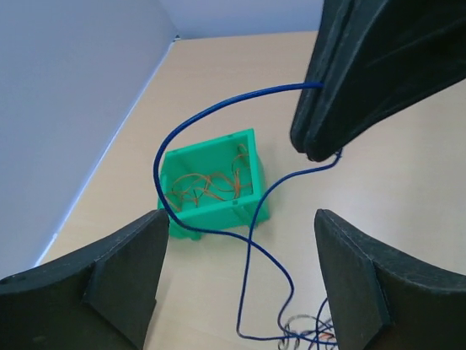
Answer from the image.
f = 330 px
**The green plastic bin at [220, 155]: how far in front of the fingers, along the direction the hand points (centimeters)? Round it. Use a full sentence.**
For the fingertips to be even with the green plastic bin, the arm must advance 26 centimetres.

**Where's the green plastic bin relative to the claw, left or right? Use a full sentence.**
To reach the green plastic bin, the hand has to go left.

